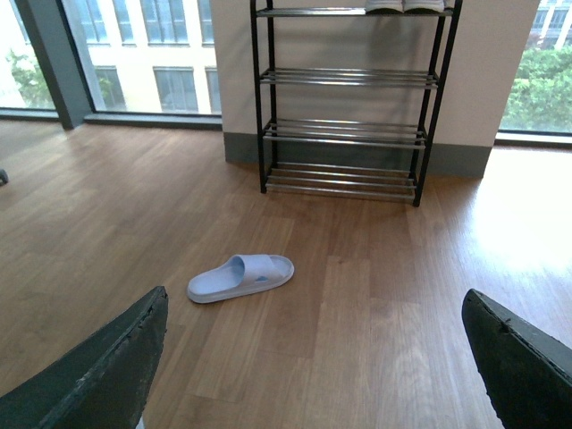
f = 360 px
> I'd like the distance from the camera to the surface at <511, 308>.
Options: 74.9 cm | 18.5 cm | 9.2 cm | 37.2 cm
74.9 cm
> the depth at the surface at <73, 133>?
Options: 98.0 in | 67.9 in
67.9 in
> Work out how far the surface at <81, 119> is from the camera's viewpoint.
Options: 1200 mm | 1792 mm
1792 mm
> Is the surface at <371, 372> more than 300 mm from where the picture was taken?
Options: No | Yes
Yes
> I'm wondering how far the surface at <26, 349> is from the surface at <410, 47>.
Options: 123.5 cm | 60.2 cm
123.5 cm
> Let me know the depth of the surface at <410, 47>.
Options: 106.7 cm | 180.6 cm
106.7 cm
